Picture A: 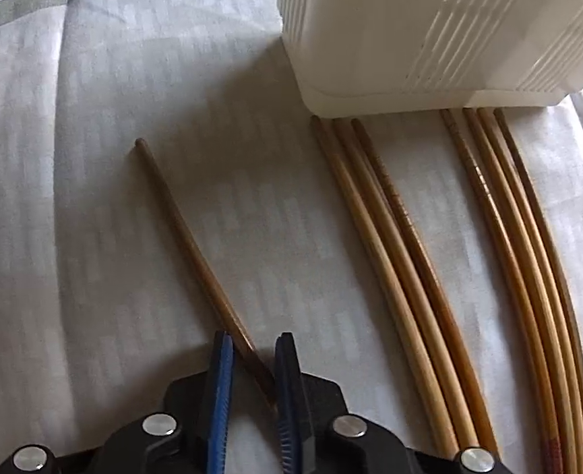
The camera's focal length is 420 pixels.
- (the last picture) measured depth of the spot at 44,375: 0.116 metres
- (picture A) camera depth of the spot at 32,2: 0.148 metres
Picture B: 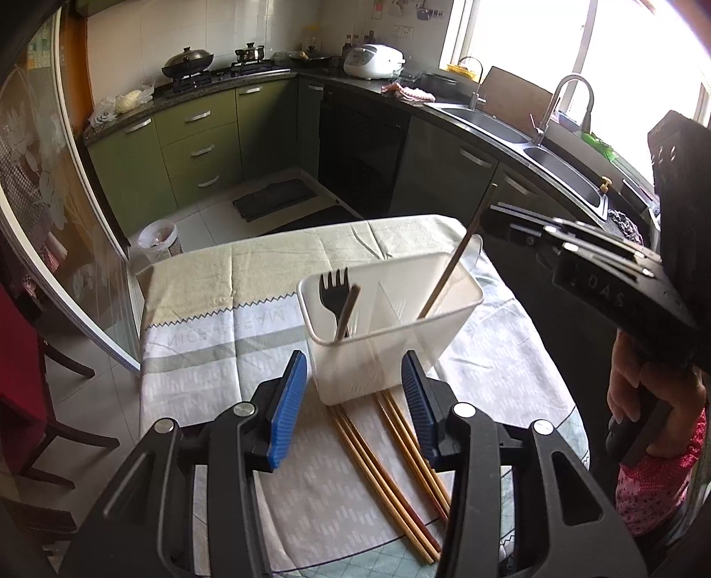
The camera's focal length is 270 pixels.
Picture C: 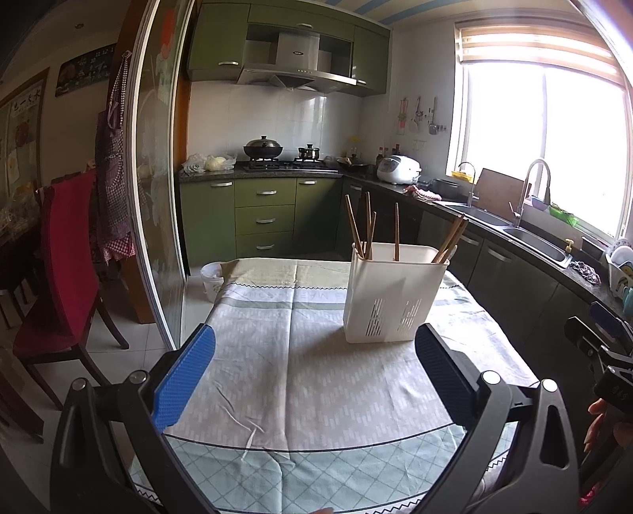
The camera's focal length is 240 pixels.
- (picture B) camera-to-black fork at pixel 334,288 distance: 0.207 metres
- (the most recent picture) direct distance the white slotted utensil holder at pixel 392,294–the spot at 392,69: 2.372 metres
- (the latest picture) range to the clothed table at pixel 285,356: 0.351 metres
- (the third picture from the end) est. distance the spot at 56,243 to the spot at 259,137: 0.081 metres
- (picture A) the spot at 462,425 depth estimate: 0.128 metres
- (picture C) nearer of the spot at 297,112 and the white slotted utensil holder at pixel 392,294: The white slotted utensil holder at pixel 392,294
